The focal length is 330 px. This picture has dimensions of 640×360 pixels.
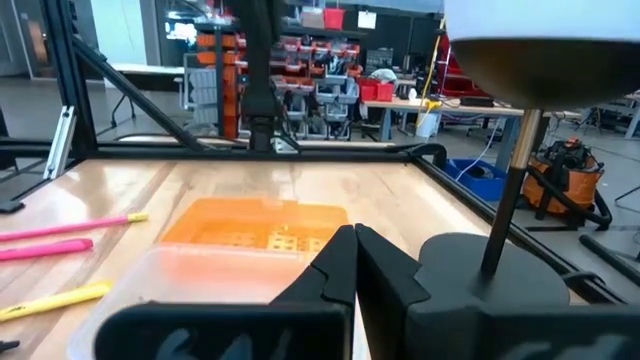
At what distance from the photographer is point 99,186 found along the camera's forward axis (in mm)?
541

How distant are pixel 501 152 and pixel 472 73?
10.412ft

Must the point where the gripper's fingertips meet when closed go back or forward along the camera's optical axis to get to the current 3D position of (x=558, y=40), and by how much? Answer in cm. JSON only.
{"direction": "forward", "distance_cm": 10.3}

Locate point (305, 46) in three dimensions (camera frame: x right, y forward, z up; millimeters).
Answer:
(-109, 2144, 900)

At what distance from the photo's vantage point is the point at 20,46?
408.8cm

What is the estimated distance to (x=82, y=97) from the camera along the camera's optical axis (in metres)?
0.625

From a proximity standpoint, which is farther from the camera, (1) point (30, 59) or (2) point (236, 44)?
(1) point (30, 59)

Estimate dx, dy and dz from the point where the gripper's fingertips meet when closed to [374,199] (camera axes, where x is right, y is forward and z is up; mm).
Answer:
(82, 459, -13)

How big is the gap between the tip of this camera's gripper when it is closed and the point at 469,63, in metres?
0.230

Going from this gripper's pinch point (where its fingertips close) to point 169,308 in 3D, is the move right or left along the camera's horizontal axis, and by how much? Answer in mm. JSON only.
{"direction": "left", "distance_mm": 27}

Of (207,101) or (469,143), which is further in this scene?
(469,143)

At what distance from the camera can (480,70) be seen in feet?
0.870

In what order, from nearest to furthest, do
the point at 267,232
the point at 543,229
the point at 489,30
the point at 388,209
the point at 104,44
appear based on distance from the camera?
1. the point at 489,30
2. the point at 267,232
3. the point at 388,209
4. the point at 543,229
5. the point at 104,44

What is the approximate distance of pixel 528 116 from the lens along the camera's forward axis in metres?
0.293

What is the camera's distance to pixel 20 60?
4.112 m

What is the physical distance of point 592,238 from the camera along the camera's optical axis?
2118 mm

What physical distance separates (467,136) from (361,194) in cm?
401.6

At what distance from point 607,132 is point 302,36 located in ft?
17.753

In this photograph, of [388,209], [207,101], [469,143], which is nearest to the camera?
[388,209]

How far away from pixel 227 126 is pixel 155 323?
2.685 m

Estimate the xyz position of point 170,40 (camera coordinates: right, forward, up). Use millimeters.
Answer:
(-2039, 4317, 1902)

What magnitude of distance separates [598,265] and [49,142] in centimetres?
264.2

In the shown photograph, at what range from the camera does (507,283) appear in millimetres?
322

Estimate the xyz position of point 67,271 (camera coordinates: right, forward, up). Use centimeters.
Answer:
(-27.4, 34.4, -9.7)

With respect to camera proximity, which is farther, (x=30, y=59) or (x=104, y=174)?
(x=30, y=59)

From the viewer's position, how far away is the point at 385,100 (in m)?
2.434

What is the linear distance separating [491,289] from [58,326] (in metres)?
0.397
